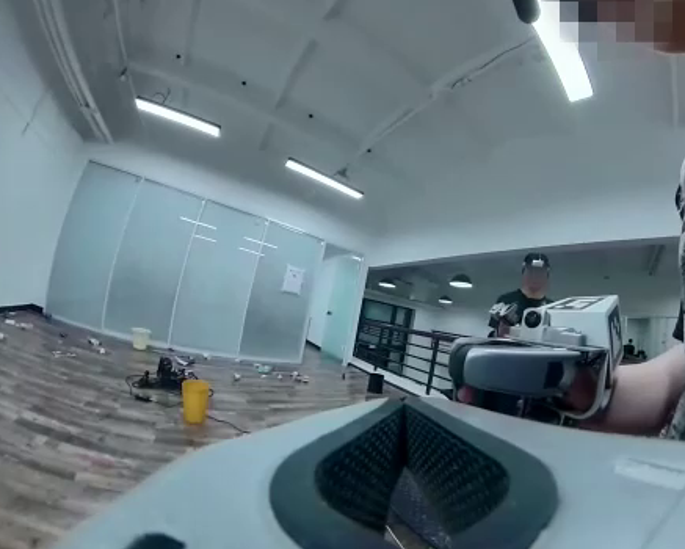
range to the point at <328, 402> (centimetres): 275.1
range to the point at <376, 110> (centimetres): 305.5
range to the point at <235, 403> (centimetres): 225.4
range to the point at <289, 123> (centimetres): 345.3
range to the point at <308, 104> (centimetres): 320.7
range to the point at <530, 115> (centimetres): 209.4
